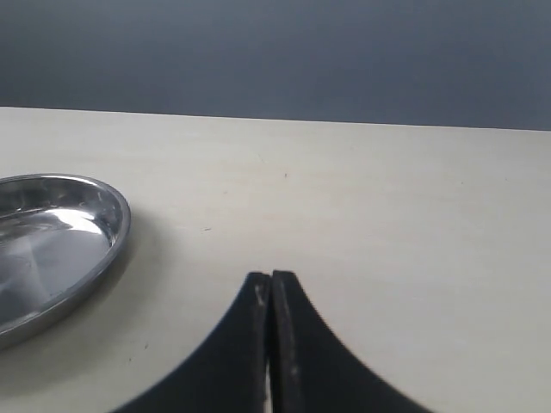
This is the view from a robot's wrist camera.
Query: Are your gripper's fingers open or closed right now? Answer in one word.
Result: closed
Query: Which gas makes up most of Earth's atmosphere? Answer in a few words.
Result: nitrogen gas
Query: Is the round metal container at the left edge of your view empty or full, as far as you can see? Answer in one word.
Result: empty
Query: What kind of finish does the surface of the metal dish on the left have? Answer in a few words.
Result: smooth and shiny
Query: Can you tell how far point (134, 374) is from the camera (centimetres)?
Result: 28.0
